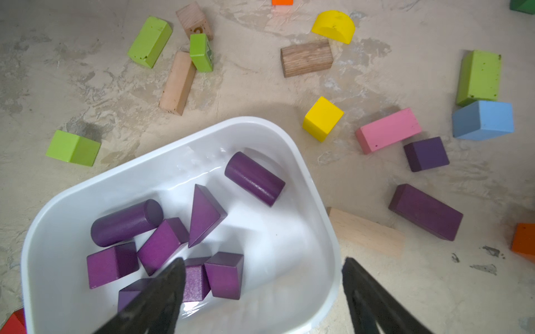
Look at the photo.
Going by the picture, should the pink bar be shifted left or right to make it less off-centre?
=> Left
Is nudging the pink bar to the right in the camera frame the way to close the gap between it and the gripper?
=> No
